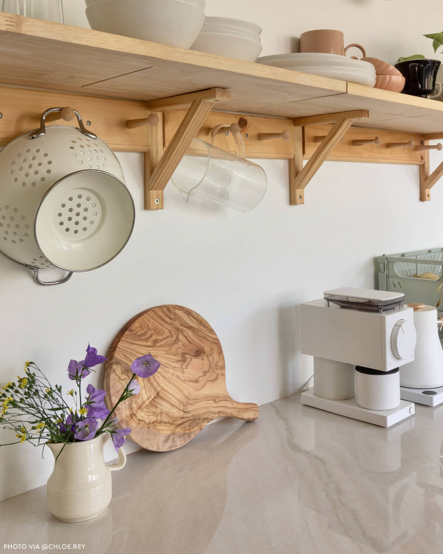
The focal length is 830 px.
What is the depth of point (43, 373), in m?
1.473
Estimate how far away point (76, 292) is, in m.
1.503
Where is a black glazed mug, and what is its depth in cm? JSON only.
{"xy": [419, 76], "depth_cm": 181.7}
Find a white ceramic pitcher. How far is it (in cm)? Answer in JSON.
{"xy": [81, 479], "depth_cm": 136.6}
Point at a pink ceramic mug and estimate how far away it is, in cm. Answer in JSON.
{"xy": [325, 42], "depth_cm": 173.1}
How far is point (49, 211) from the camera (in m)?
1.345
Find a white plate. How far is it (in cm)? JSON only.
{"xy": [324, 66], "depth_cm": 150.7}
